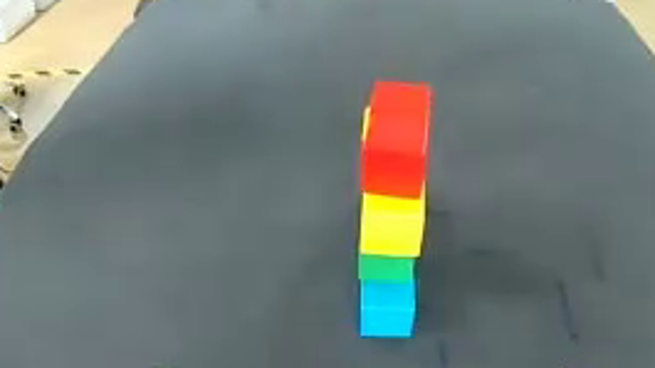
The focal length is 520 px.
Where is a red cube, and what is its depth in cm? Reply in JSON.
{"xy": [396, 146], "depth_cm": 24.2}
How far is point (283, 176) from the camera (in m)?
0.403
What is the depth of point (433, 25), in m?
0.607
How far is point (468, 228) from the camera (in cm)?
36.7
